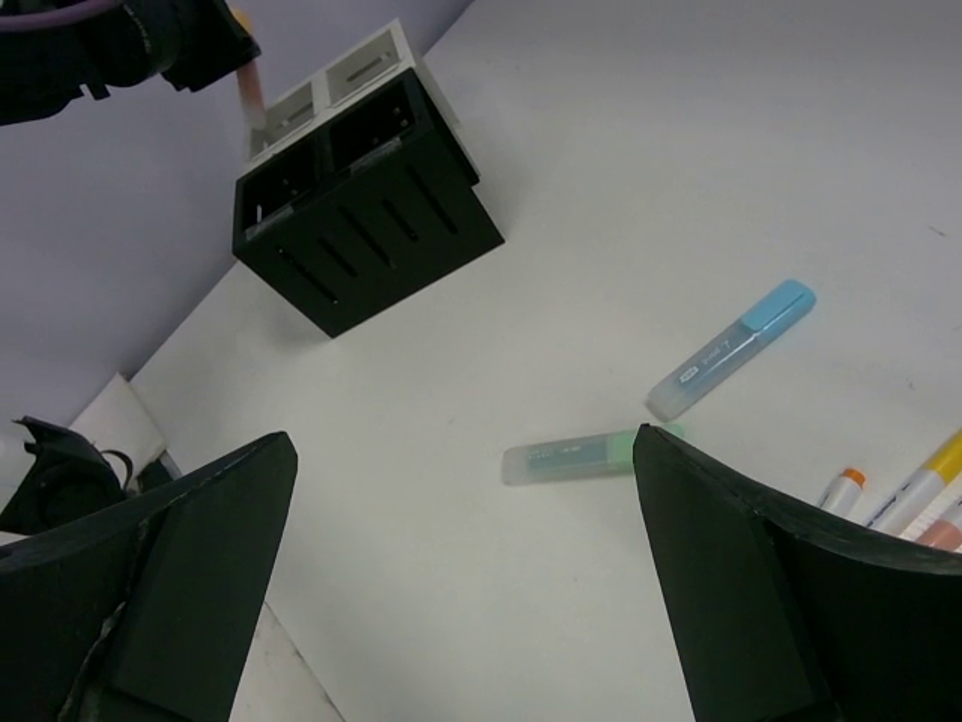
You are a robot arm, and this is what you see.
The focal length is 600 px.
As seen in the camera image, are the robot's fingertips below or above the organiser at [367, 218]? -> The robot's fingertips appear below the organiser at [367, 218] in the camera image.
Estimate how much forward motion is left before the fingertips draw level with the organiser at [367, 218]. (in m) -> Something like 0.304 m.
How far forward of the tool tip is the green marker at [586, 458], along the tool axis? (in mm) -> 109 mm forward.
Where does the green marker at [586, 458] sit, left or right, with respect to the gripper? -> For the green marker at [586, 458], it's right.
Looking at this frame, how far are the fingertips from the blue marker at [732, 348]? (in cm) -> 26.1 cm.
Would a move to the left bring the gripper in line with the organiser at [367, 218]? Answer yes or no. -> Yes
